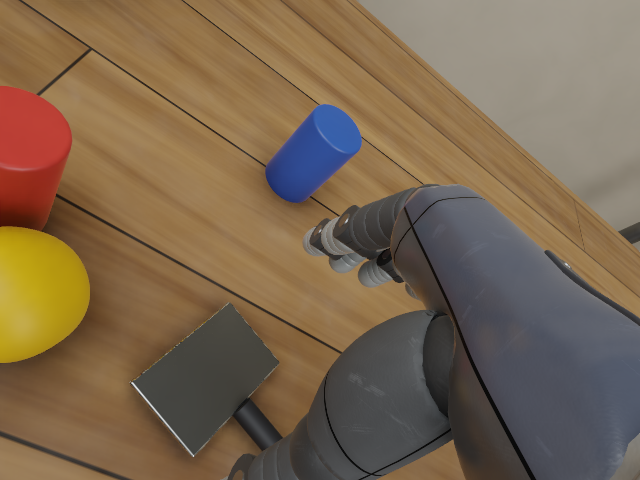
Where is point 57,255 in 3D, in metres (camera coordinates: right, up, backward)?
(-0.135, -0.008, -0.235)

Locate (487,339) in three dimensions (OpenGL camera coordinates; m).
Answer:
(0.031, -0.018, -0.084)

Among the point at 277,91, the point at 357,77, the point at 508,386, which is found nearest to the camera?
the point at 508,386

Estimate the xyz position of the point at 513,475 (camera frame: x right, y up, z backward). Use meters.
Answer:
(0.029, -0.036, -0.069)

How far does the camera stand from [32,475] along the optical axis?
23.5cm

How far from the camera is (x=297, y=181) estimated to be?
409 millimetres

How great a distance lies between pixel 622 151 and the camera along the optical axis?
1.915m

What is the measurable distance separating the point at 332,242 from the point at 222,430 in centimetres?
18.0

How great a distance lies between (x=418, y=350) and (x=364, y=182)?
0.435 metres

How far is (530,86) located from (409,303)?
165.5 centimetres

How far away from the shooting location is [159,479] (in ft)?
0.878

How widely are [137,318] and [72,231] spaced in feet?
0.237

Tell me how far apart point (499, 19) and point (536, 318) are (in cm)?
185.6

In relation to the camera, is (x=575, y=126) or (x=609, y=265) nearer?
(x=609, y=265)

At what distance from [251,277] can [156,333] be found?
0.090 m

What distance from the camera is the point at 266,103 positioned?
19.02 inches

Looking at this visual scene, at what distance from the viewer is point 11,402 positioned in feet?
0.801

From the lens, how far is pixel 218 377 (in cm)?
30.6

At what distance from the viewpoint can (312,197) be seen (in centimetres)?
45.7

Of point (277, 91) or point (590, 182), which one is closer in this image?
point (277, 91)

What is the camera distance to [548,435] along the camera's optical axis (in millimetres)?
68

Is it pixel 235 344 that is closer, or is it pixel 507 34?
pixel 235 344

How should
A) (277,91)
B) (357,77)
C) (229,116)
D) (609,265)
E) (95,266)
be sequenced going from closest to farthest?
(95,266)
(229,116)
(277,91)
(357,77)
(609,265)
